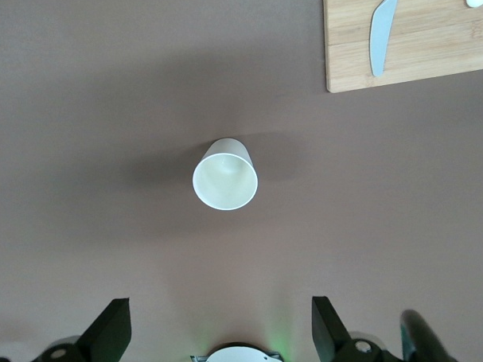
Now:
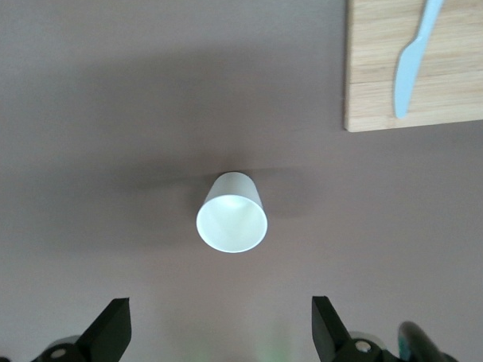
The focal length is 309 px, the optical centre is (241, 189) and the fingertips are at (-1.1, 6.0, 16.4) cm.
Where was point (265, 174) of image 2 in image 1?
[255, 139]
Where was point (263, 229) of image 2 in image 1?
[255, 185]
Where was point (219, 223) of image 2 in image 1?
[214, 185]
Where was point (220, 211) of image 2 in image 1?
[215, 175]
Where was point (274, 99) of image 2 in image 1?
[260, 65]
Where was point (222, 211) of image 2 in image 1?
[217, 175]
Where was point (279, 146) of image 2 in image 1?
[267, 111]
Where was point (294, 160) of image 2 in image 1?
[282, 123]
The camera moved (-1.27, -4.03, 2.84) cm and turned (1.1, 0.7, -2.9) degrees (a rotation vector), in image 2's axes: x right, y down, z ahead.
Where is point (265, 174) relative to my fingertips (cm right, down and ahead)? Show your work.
Match in image 1: (255, 139)
Lens distortion: small
Corrected for the turn = (255, 139) rotated by (-1.1, -0.7, 2.9) degrees = (254, 146)
Shift in y = 146 - 174 = -28 px
Pixels from centre = 146 - 189 = -43 px
Depth = (focal length × move down - pixels from centre × move ahead) / shift = (309 × (-4.03) - (-43) × 2.84) / (-28) = (-1245.27 - (-122.12)) / (-28) = -1123.15 / (-28) = 40.1 cm
Right of the camera = (x - centre x) × depth / focal length = (265 - 241) × 40.1 / 309 = 3.1 cm
Down from the camera = (y - centre y) × depth / focal length = (174 - 189) × 40.1 / 309 = -1.9 cm
From the fingertips = (right, down, depth) - fingertips = (3.1, -1.9, 40.1) - (-1.1, 6.0, 16.4) = (4.2, -7.9, 23.7) cm
Between the fingers? no
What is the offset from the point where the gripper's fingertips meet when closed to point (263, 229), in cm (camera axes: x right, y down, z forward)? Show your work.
Match in image 1: (255, 185)
Lens distortion: small
Corrected for the turn = (255, 185) rotated by (-1.1, -0.7, 2.9) degrees = (251, 192)
Shift in y = 192 - 229 = -37 px
Pixels from centre = 192 - 189 = 3 px
Depth = (focal length × move down - pixels from centre × move ahead) / shift = (309 × (-4.03) - 3 × 2.84) / (-37) = (-1245.27 - 8.52) / (-37) = -1253.79 / (-37) = 33.9 cm
Right of the camera = (x - centre x) × depth / focal length = (263 - 241) × 33.9 / 309 = 2.4 cm
Down from the camera = (y - centre y) × depth / focal length = (229 - 189) × 33.9 / 309 = 4.4 cm
From the fingertips = (right, down, depth) - fingertips = (2.4, 4.4, 33.9) - (-1.1, 6.0, 16.4) = (3.5, -1.6, 17.5) cm
Between the fingers? no
